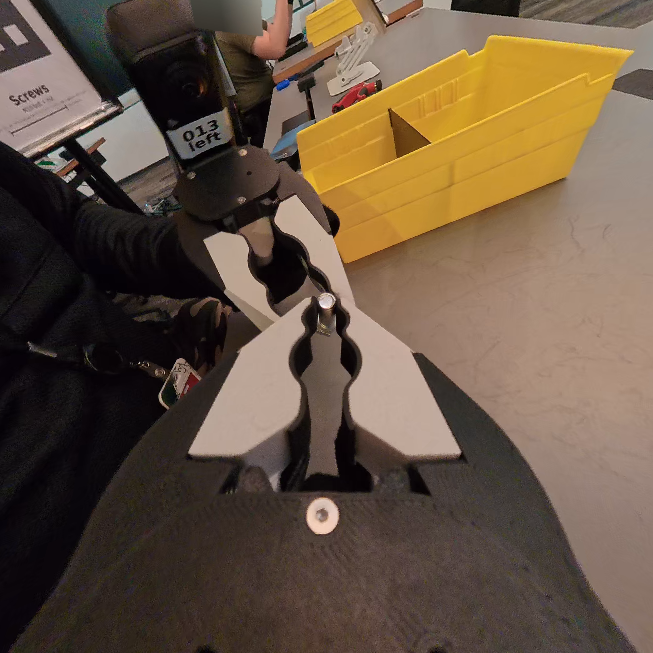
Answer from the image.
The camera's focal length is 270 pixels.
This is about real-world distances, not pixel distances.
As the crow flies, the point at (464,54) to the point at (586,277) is 0.35 meters.
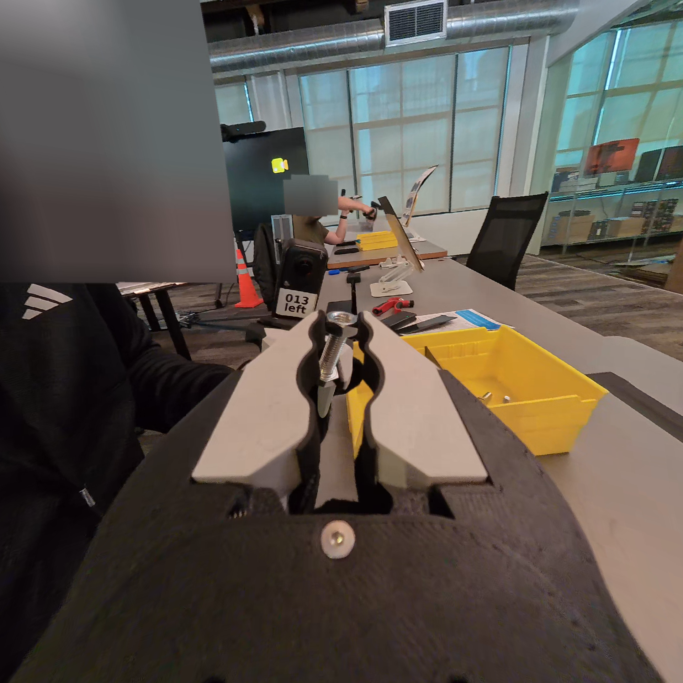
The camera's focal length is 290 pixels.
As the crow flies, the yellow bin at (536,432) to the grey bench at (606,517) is 0.10 meters.
